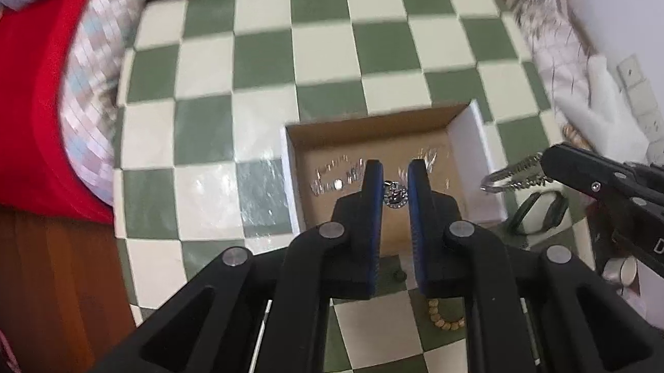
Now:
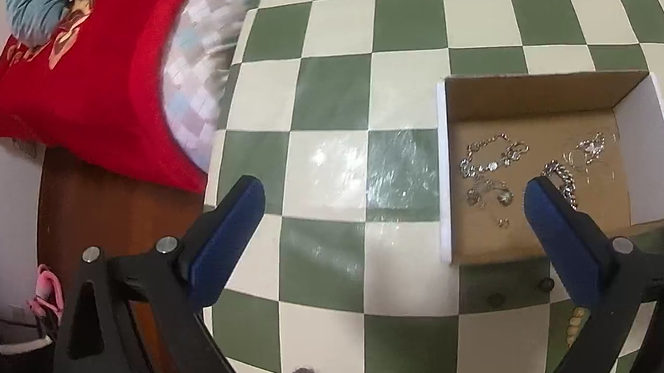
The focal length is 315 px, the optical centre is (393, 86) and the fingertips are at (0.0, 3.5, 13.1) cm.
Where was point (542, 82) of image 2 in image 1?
[367, 120]
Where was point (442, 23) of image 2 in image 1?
[290, 61]
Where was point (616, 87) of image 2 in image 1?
[440, 116]
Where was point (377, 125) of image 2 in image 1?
[241, 157]
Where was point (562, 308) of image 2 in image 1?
[416, 294]
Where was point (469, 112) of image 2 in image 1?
[317, 141]
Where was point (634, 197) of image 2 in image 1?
[468, 199]
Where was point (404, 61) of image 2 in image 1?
[260, 98]
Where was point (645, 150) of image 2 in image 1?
[471, 164]
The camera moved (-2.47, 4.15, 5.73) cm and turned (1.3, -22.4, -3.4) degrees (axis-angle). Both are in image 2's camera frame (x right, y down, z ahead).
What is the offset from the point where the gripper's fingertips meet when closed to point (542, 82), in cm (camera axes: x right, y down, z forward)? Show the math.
Match in image 1: (367, 120)
Lens distortion: too large to triangulate
Depth by eye ≈ 21.4 cm
Right of the camera ≈ 11.0 cm
Down from the camera ≈ -0.2 cm
Offset = (right, down, depth) − fingertips = (11.0, -0.2, 21.4) − (0.0, 3.5, 13.1) = (11.0, -3.7, 8.3) cm
Between the fingers? no
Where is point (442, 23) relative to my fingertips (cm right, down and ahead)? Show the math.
Match in image 1: (290, 61)
Lens distortion: small
Corrected for the turn = (290, 61) rotated by (-1.3, 22.4, 3.4) degrees = (418, 67)
Disparity in y = 67 − 23 = 44 px
Pixels from centre = 67 − 86 = -19 px
Depth = (focal length × move down − pixels from centre × move ahead) ÷ disparity = (315 × 4.15 − (-19) × 5.73) ÷ 44 = (1307.25 − (-108.87)) ÷ 44 = 1416.12 ÷ 44 = 32.2 cm
Right of the camera = (x − centre x) × depth ÷ focal length = (442 − 393) × 32.2 ÷ 315 = 5.0 cm
Down from the camera = (y − centre y) × depth ÷ focal length = (23 − 86) × 32.2 ÷ 315 = -6.4 cm
Offset = (right, down, depth) − fingertips = (5.0, -6.4, 32.2) − (0.0, 3.5, 13.1) = (5.0, -9.9, 19.1) cm
Between the fingers? no
